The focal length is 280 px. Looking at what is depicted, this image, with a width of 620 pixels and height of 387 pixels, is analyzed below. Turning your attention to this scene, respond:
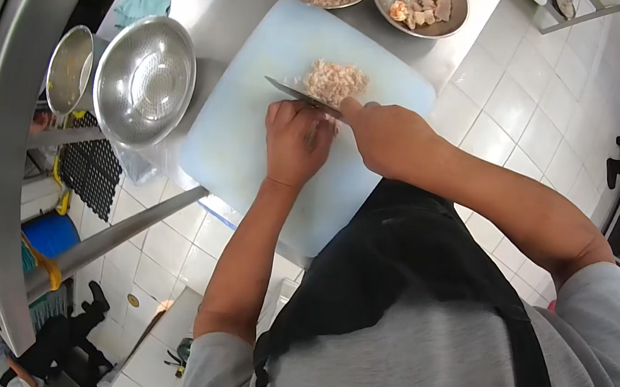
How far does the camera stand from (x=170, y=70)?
46.5 cm

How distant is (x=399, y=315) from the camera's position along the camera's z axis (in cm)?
20.9

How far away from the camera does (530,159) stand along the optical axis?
1237mm

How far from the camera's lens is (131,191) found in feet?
4.689

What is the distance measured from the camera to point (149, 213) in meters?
0.362

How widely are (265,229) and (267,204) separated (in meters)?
0.038

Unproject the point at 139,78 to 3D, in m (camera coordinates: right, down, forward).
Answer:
(-0.356, -0.236, 0.470)

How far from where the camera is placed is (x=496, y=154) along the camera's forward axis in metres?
1.238

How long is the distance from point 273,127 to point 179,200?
20.3 cm

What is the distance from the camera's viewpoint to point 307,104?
0.434 metres

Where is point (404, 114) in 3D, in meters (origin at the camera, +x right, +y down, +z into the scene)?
(0.111, -0.095, 0.313)

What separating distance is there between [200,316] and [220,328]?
37 mm

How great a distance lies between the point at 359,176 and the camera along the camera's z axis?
484 millimetres

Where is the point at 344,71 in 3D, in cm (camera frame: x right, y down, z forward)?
(5.6, -20.6, 44.1)

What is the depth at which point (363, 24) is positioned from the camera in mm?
456
